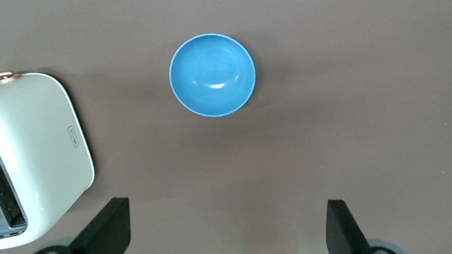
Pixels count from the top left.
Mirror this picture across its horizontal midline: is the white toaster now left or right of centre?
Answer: Left.
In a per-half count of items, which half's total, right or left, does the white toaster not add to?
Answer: Right.
